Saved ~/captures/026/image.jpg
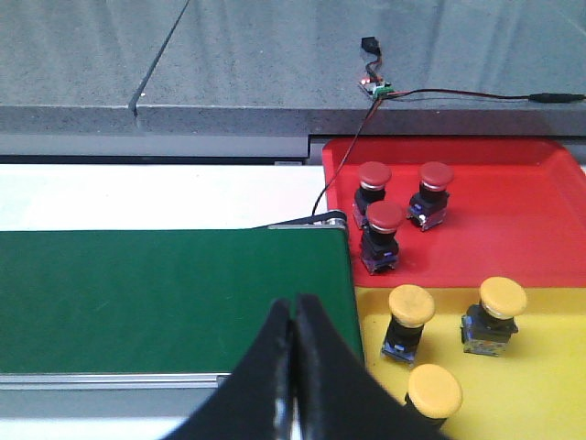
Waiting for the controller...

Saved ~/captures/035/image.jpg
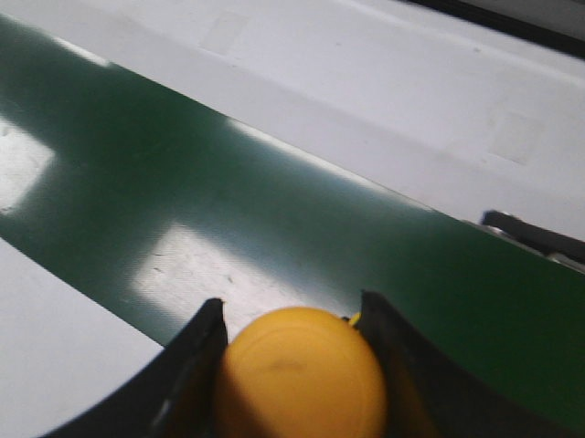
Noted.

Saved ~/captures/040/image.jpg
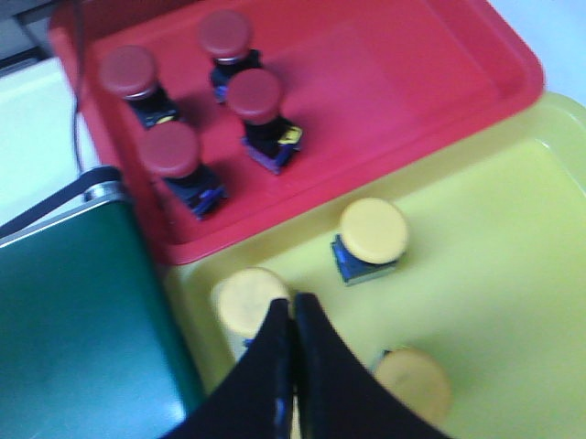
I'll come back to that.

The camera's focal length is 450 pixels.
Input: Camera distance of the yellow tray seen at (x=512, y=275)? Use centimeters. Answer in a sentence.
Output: That's 31.3 centimetres.
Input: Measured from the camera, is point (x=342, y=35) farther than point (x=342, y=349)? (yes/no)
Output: yes
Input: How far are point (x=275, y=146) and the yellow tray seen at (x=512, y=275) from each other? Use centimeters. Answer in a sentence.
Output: It comes to 18.7 centimetres.
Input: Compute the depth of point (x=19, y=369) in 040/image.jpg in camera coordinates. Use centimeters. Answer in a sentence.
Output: I'd say 23.4 centimetres.
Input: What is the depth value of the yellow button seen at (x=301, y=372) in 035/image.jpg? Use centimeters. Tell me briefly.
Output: 8.9 centimetres, roughly.
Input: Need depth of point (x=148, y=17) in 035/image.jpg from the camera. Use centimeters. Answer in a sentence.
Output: That's 44.6 centimetres.
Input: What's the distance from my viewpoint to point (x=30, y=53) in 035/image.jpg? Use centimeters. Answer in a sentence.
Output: It's roughly 36.2 centimetres from the lens.
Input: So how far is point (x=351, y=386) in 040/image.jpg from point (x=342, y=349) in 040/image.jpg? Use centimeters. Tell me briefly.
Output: About 1.2 centimetres apart.
